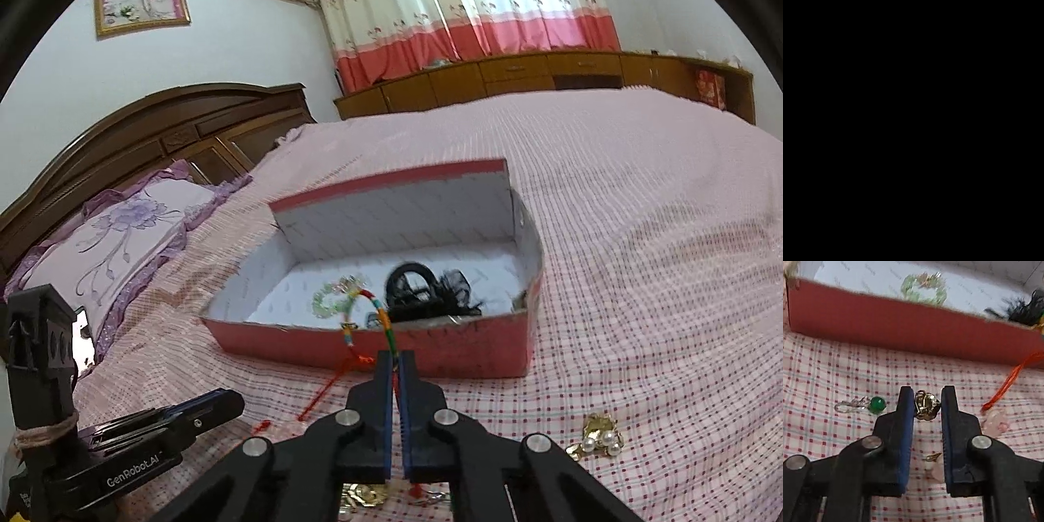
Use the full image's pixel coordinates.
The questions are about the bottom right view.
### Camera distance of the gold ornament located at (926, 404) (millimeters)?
119

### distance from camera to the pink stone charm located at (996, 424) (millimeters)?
152

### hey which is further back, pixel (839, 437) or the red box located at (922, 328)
red box located at (922, 328)

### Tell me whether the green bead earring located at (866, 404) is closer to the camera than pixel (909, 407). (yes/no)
No.

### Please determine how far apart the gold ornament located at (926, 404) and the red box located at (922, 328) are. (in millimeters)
55

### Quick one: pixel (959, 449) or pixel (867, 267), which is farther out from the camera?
pixel (867, 267)

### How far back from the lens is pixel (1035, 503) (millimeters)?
66

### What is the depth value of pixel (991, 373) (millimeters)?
178

